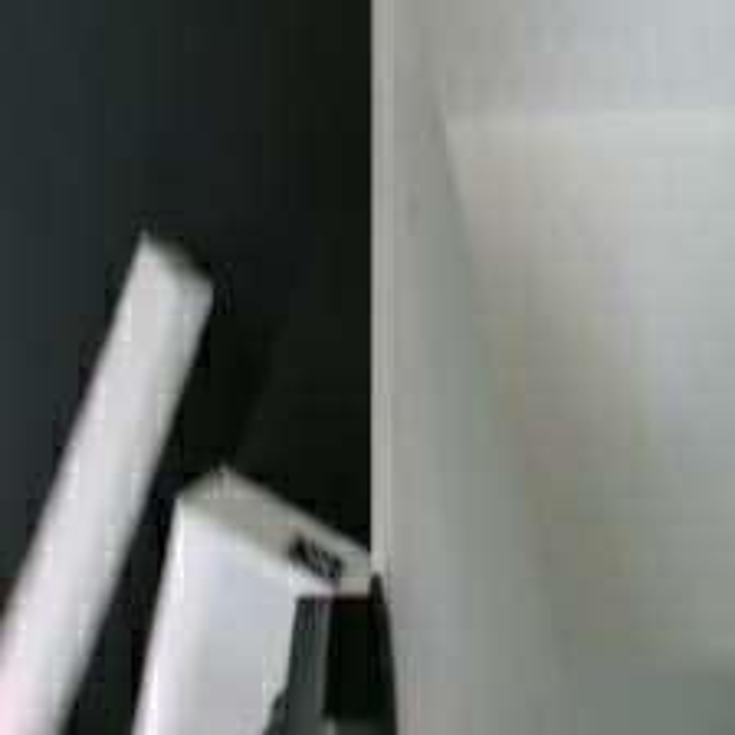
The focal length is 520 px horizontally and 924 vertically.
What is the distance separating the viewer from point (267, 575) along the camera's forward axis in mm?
198

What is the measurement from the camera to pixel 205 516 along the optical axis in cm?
20.4

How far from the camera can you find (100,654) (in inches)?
10.10

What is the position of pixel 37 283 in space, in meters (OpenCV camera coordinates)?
(-0.165, -0.022, 0.256)

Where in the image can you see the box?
(559, 329)

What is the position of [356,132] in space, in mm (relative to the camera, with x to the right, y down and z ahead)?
(-7, -57, 230)

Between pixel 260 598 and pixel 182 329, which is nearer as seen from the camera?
pixel 260 598

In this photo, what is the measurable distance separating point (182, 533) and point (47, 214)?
12.7cm

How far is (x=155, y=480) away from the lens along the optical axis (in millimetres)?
250

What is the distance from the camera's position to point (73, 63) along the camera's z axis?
25.0 centimetres

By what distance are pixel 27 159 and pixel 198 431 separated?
115 mm

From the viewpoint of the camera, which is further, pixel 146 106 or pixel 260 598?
pixel 146 106

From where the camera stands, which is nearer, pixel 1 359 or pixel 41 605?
pixel 41 605

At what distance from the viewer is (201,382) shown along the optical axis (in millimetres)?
246

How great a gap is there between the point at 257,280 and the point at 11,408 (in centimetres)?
13.3

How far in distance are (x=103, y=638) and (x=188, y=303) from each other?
0.364 ft

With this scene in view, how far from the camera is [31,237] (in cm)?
25.6

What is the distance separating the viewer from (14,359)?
25.9cm
